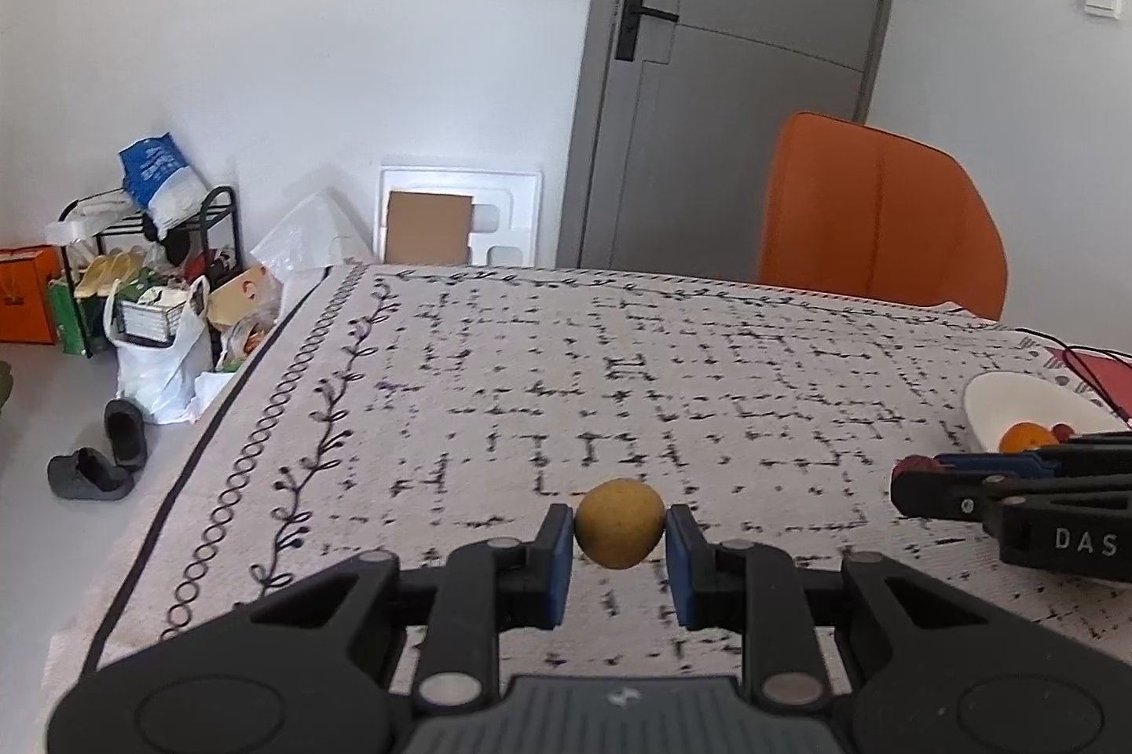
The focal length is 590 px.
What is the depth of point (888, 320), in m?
0.50
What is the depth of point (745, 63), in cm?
147.9
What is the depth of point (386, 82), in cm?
136.3
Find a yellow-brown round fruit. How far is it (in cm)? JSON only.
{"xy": [621, 513], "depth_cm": 14.5}
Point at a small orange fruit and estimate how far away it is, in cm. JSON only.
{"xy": [1023, 435], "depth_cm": 28.9}
